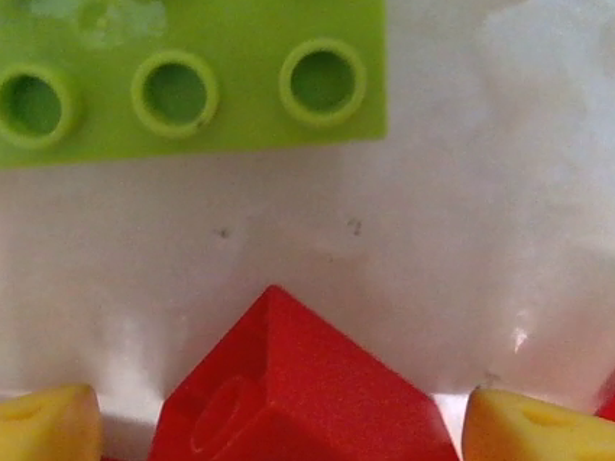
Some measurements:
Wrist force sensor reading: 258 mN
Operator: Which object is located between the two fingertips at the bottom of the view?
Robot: A red angular block is located between the two fingertips.
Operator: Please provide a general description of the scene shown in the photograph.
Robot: A close view shows a pale, slightly glossy surface with a green studded toy brick at the top and a red angular block at the bottom centre. Yellow-orange tips, apparently the fingers of the gripper, are visible in the two lower corners.
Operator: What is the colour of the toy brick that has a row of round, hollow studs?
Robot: Lime green
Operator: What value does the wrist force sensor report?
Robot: The wrist force sensor reports 258 mN.
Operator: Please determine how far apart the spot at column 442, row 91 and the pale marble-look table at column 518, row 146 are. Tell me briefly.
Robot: Close to 15mm.
